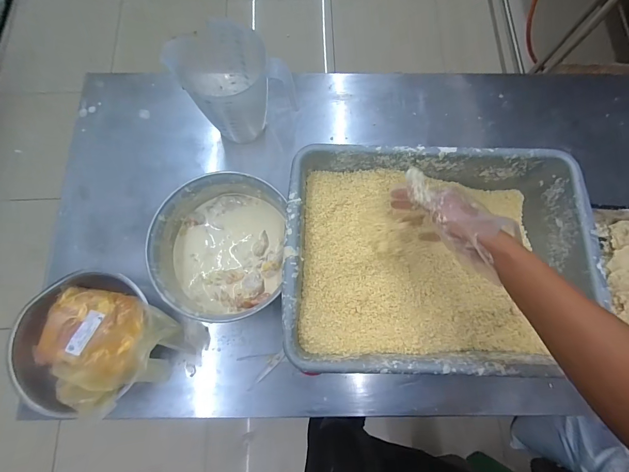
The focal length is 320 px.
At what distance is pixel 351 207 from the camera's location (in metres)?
0.540

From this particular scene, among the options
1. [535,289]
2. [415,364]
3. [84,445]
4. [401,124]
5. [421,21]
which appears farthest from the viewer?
[421,21]

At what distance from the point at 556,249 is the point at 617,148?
399 mm

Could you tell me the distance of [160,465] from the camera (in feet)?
4.335

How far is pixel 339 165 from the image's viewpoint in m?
0.540

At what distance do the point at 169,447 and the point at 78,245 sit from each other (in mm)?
1140

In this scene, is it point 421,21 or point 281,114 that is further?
point 421,21

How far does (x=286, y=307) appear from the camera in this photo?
44.8 centimetres

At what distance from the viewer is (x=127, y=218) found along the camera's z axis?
62.9cm

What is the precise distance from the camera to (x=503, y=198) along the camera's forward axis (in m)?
0.607

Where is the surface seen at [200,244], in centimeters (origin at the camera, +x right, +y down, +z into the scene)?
(-20.0, 1.5, 55.9)

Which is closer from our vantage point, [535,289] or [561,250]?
[535,289]

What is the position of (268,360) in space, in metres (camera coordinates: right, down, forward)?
(-0.083, 0.224, 0.571)

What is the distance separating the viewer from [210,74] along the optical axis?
614 millimetres

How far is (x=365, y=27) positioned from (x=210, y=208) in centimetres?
198.3

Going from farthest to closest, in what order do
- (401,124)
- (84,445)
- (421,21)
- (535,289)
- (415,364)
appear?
1. (421,21)
2. (84,445)
3. (401,124)
4. (415,364)
5. (535,289)

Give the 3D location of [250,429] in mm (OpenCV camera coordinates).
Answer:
(-273, 828, 1363)

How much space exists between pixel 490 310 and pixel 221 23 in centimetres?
65.4

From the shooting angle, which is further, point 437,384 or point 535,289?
point 437,384

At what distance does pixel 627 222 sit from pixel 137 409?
0.963 m

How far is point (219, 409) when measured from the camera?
0.554 m

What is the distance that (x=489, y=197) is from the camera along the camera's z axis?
0.609 metres

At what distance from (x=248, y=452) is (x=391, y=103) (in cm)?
143.0
